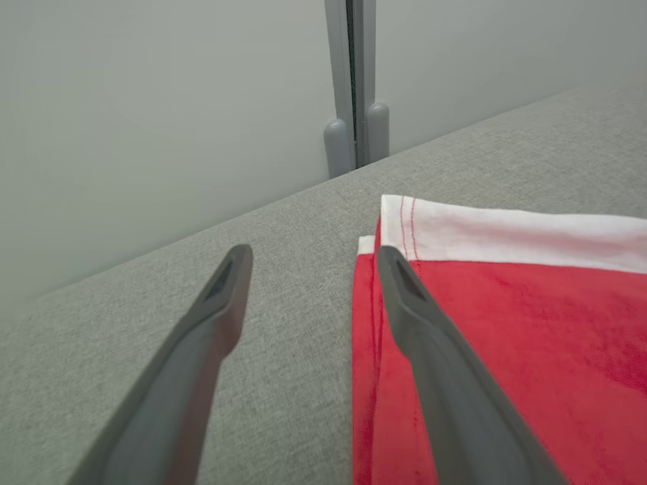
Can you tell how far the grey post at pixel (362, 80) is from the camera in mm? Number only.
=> 454
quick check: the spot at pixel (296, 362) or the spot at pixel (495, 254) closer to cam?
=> spot at pixel (296, 362)
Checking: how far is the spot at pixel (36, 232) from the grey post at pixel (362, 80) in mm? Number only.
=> 487
